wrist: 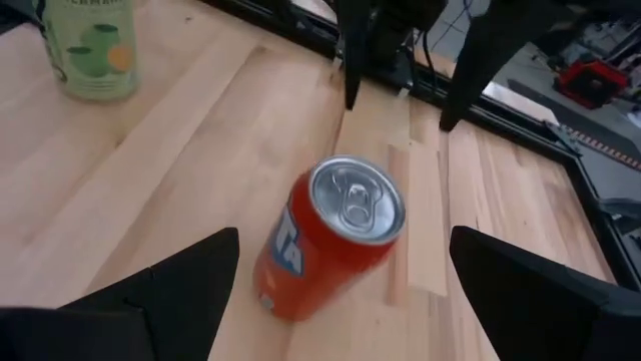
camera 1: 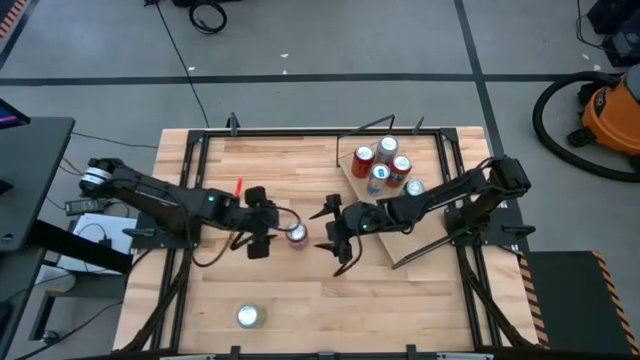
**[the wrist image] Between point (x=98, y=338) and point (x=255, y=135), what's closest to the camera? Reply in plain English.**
Between point (x=255, y=135) and point (x=98, y=338), the nearer to the camera turns out to be point (x=98, y=338).

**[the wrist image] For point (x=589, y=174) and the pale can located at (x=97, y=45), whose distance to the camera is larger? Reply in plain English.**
In terms of distance to the camera, between point (x=589, y=174) and the pale can located at (x=97, y=45) the larger belongs to point (x=589, y=174).

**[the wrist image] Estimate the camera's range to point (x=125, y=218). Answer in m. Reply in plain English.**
Point (x=125, y=218) lies at roughly 0.241 meters from the camera.

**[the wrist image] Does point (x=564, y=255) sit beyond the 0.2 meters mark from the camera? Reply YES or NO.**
YES

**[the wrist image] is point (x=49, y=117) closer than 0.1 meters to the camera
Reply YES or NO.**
NO

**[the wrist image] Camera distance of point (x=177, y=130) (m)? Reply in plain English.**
The camera sees point (x=177, y=130) at a depth of 0.305 meters.

